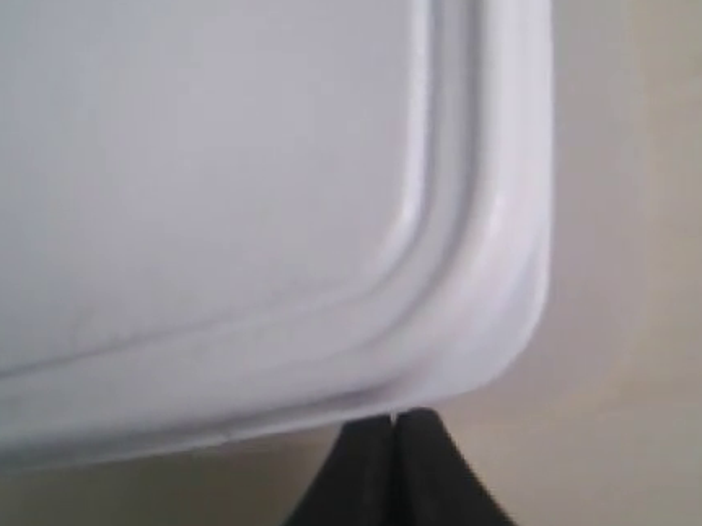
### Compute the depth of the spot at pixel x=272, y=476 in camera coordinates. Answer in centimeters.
19.1 cm

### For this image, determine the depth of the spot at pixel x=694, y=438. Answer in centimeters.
13.5 cm

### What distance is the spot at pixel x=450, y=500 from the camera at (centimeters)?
8.9 cm

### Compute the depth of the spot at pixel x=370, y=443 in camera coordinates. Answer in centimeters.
10.3 cm

